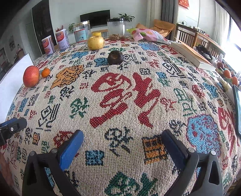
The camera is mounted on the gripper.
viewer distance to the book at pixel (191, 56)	23.3 cm
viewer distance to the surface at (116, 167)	8.5 cm
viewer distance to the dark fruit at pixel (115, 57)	19.5 cm
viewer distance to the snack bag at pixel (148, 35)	31.6 cm
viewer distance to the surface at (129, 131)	11.1 cm
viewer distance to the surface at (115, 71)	18.8 cm
